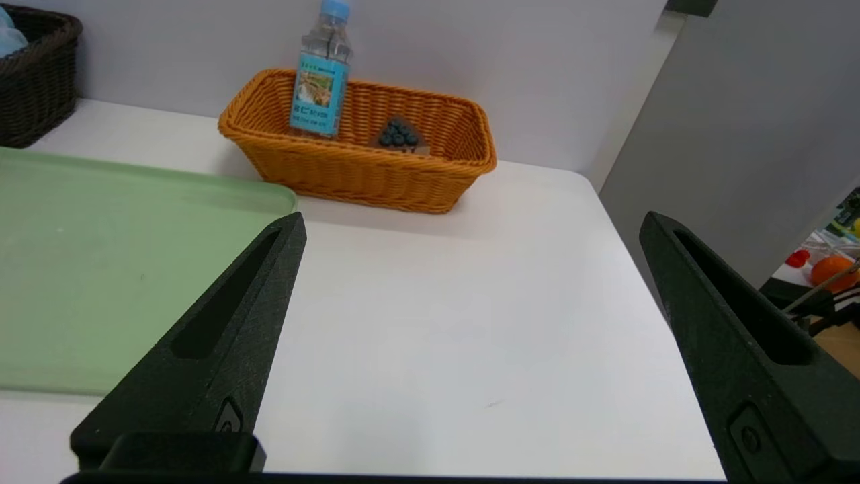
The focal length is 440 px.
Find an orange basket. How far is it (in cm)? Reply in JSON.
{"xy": [341, 170], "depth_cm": 46.6}
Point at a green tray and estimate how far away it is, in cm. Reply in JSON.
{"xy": [123, 234], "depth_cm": 40.9}
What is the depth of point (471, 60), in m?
0.58
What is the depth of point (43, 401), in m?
0.29
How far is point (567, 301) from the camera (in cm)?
45.0
